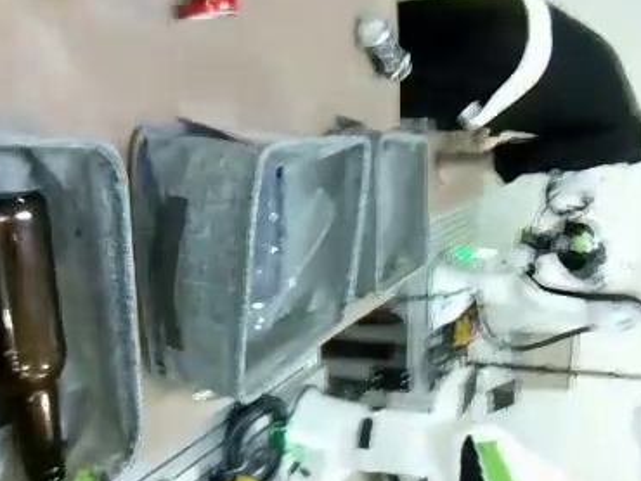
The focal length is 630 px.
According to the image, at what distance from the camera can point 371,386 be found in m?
2.284

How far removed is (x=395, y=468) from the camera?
1.011 meters

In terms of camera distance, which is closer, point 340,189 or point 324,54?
point 340,189

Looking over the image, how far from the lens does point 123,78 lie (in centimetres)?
48.8

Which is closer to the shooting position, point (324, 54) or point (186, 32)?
point (186, 32)

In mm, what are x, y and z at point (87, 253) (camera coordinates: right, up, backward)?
(-157, -7, -405)

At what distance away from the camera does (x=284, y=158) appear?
0.631 metres

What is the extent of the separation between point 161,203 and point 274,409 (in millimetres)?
595

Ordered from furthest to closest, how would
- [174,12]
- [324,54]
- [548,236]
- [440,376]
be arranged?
[440,376]
[548,236]
[324,54]
[174,12]

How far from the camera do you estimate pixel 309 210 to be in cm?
73.8

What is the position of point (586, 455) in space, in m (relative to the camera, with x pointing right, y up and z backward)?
(1.616, -1.241, -3.384)

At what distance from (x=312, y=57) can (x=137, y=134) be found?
384mm

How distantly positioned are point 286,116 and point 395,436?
0.563 metres

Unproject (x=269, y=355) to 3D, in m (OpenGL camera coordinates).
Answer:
(-0.051, -0.115, -0.621)

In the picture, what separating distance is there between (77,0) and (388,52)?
650 millimetres

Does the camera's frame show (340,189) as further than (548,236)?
No

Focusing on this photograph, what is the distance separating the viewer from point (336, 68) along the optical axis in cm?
89.7

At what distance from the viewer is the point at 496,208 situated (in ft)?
10.845

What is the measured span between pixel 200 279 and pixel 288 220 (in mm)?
265

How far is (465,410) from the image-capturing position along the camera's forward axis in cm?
263.1

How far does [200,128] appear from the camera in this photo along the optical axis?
1.827 feet

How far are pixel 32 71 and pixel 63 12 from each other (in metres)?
0.056

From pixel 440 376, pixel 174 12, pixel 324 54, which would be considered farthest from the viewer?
pixel 440 376
